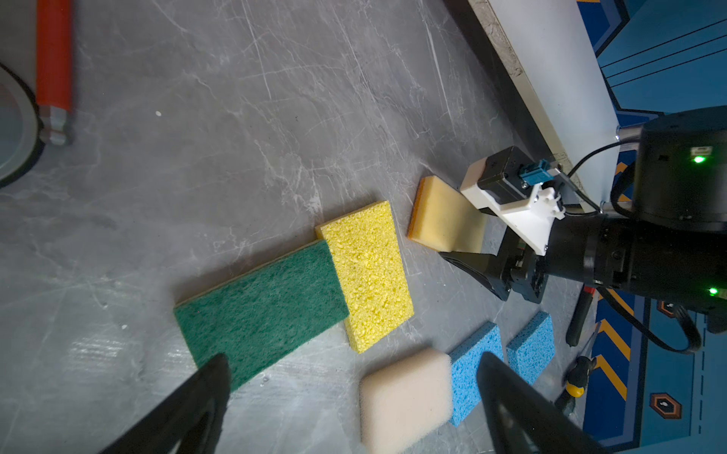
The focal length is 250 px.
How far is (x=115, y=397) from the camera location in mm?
160

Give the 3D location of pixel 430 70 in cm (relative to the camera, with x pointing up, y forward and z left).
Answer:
(17.1, 30.5, -9.0)

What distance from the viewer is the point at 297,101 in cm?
22.0

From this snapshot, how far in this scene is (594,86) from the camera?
1.361ft

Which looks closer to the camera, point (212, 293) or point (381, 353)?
point (212, 293)

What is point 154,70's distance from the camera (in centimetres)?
16.9

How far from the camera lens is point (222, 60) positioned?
0.622ft

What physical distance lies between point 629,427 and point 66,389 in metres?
0.928

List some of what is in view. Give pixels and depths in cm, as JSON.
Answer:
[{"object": "dark green sponge", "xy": [259, 305], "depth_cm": 18.6}]

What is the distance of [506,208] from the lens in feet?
0.689

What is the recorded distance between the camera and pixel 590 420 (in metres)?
0.601

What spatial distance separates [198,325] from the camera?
16.7cm

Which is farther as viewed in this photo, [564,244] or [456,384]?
[456,384]

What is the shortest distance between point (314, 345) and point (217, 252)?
113 millimetres

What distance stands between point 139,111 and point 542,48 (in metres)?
0.425

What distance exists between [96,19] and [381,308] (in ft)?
0.927

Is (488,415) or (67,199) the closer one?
(488,415)

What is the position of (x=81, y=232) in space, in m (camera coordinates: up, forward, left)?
(-0.005, 0.152, 0.164)
